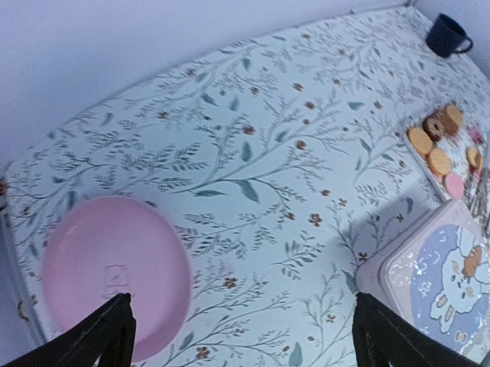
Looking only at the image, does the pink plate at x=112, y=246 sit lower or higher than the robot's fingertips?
Higher.
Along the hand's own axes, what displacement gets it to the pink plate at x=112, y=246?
15.8 cm to the left, 10.7 cm down and 15.7 cm forward.
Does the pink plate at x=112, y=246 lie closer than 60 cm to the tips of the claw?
Yes.
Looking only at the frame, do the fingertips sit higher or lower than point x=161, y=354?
Higher.
